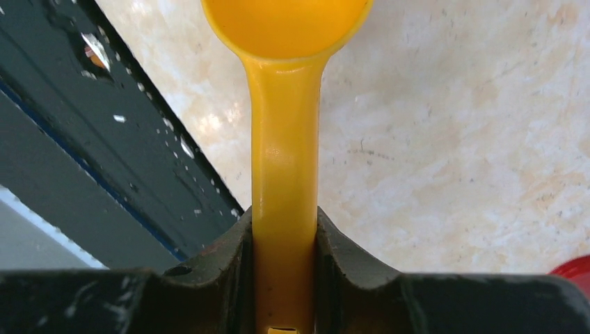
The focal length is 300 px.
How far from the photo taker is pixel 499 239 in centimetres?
25.0

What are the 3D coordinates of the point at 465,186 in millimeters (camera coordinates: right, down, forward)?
(122, 12, 214)

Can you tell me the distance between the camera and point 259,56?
0.09 meters

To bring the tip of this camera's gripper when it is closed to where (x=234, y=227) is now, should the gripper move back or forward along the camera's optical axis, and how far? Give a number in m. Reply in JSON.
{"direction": "back", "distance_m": 0.038}

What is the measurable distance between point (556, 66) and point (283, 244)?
0.18m

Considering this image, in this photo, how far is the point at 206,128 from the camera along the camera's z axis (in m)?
0.18

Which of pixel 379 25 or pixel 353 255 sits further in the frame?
pixel 379 25

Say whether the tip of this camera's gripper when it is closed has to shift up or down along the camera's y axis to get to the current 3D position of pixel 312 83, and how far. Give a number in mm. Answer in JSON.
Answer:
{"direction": "up", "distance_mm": 49}

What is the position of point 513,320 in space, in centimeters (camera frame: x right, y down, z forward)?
(2.3, 1.6, 3.1)

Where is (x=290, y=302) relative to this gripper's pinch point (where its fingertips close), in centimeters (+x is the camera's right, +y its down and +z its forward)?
(0.2, 2.6, -4.3)

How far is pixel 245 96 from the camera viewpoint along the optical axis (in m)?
0.17

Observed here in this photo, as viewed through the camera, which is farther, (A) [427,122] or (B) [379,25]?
(A) [427,122]

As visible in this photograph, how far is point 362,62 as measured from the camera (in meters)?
0.16

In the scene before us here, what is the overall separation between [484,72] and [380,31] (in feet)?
0.22

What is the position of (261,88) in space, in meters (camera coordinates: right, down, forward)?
(-0.011, -0.027, 0.099)

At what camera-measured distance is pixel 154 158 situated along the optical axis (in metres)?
0.18

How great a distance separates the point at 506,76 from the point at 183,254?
246 millimetres

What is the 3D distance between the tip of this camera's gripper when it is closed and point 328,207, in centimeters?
7.4

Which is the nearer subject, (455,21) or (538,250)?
(455,21)

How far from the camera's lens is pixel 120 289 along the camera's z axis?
3.3cm

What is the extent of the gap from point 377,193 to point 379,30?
108 millimetres

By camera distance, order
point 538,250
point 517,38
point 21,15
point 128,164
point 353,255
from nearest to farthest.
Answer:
point 353,255
point 21,15
point 517,38
point 128,164
point 538,250

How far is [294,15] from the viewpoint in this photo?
94mm

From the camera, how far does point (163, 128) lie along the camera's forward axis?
0.568ft

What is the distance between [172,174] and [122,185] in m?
0.03

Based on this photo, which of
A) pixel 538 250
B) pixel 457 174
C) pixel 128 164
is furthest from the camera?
pixel 538 250
